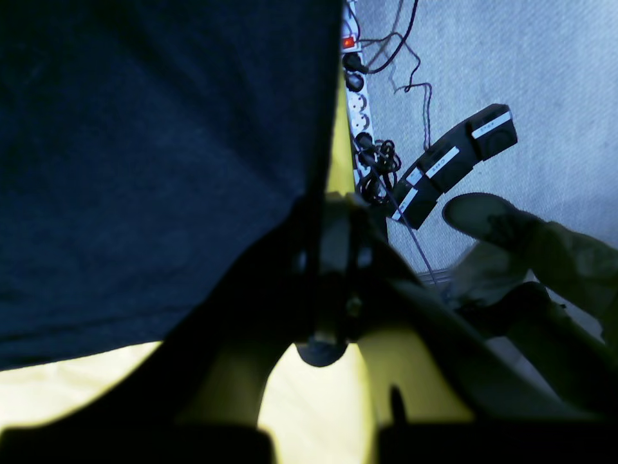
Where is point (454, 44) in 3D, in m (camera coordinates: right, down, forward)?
(0.353, -0.453, 0.834)

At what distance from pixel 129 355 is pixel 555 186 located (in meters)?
1.16

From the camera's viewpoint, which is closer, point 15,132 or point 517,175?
point 15,132

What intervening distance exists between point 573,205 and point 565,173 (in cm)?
11.6

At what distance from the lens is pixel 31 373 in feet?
0.70

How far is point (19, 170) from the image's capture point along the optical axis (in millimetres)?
173

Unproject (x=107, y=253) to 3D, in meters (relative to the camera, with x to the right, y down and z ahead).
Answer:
(-0.101, 0.011, 0.180)

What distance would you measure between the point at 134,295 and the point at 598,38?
114.9cm

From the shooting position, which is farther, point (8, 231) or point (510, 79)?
point (510, 79)

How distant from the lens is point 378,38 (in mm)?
829

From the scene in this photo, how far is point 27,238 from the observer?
18.4cm

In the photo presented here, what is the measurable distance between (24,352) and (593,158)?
4.152ft

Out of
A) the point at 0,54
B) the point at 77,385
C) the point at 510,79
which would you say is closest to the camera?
the point at 0,54

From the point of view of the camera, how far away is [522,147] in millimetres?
943

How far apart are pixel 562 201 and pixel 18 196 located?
1236 mm

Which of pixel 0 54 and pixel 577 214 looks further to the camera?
pixel 577 214

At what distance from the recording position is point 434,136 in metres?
0.93

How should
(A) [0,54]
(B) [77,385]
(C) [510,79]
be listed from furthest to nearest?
(C) [510,79]
(B) [77,385]
(A) [0,54]

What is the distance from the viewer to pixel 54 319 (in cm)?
20.1

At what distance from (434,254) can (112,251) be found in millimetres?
1016

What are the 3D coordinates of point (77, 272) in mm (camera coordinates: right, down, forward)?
(-122, 22, 189)

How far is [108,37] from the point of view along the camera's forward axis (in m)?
0.15

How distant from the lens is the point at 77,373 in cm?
21.3
